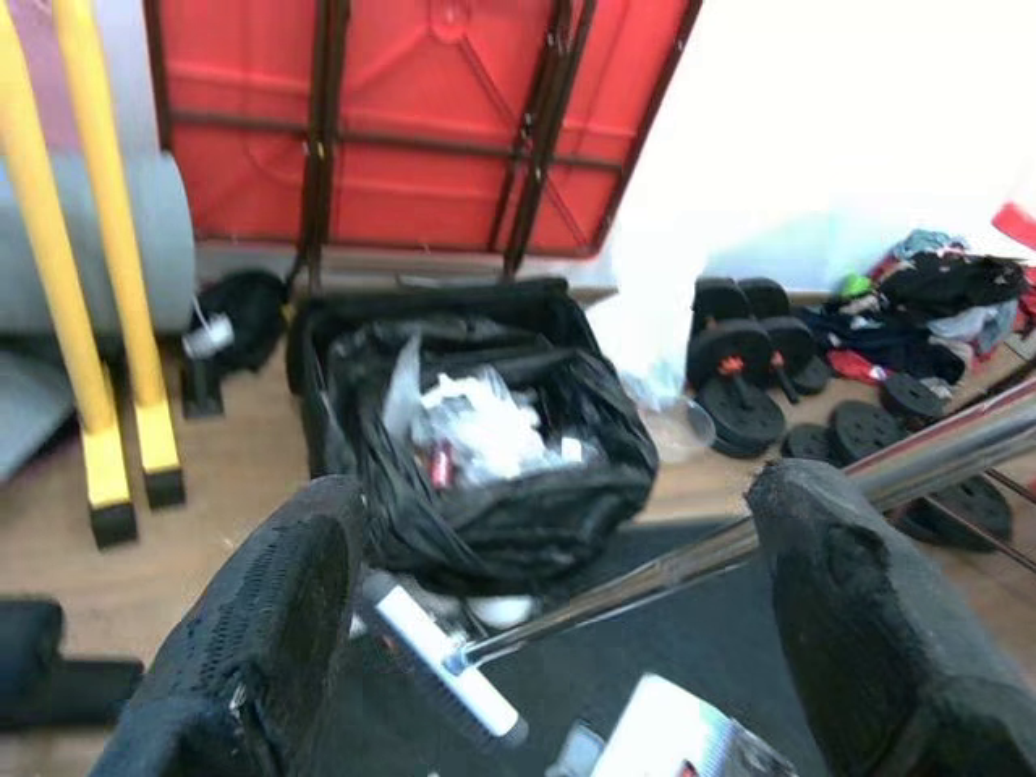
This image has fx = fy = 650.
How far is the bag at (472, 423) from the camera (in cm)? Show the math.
Actual size ~ 46.9 cm
Edge pixels: (462, 291), (487, 594)
Apparent size = sqrt((487 - 462)**2 + (594 - 291)**2) = 304 px
Depth = focal length * actual size / apparent size = 650 * 46.9 / 304 = 100.3 cm
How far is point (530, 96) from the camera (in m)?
1.154
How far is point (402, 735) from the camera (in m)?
0.834
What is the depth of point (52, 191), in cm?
75.0
